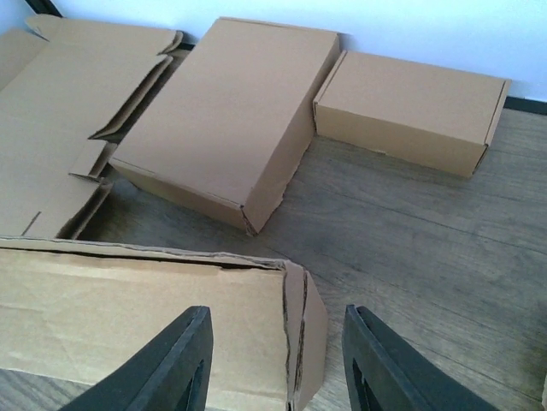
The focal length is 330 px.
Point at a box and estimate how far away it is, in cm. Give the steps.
Pixel: (430, 116)
Endpoints: (325, 83), (494, 130)
Span in the image = √((494 − 325)² + (130 − 83)²) = 175 px
True span ≈ 18.0 cm
Distance = focal length × true span ÷ span in the image = 330 × 18.0 ÷ 175 = 33.9 cm
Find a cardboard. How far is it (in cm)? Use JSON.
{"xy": [101, 300], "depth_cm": 16.7}
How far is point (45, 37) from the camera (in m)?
0.634
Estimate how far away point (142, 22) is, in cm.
59.5
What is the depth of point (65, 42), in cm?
62.3
